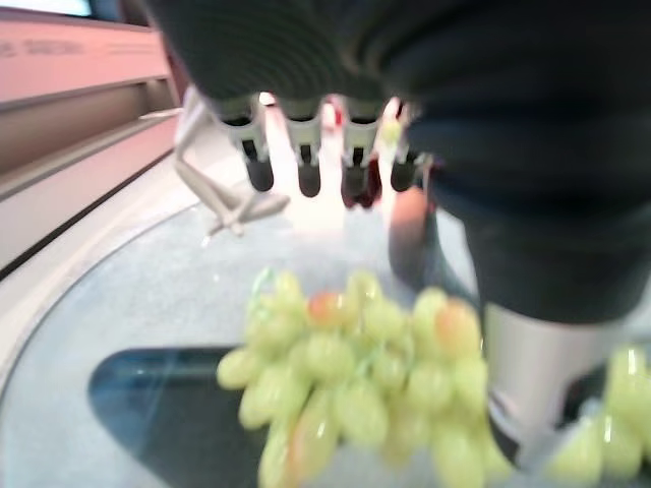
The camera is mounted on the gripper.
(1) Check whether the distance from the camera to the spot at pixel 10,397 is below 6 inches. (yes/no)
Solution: no
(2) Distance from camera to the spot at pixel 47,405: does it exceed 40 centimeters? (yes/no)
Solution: no
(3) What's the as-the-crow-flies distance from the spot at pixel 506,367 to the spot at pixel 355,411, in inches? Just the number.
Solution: 4.6
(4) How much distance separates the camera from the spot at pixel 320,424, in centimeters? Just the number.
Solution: 16.3
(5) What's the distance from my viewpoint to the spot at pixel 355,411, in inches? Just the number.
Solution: 6.4
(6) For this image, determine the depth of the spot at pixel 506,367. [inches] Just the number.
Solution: 2.4
